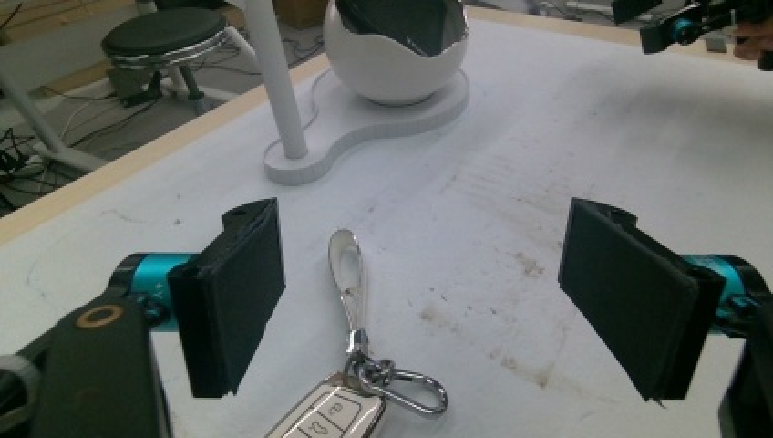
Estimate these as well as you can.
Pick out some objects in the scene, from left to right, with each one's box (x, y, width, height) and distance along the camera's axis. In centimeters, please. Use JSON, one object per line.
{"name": "black round stool", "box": [102, 7, 126, 106], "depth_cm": 96.5}
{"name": "white curved stand", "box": [264, 71, 205, 115], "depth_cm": 37.2}
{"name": "car key fob", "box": [266, 372, 120, 66], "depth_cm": 18.3}
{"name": "silver metal keychain", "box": [268, 230, 180, 208], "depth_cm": 18.5}

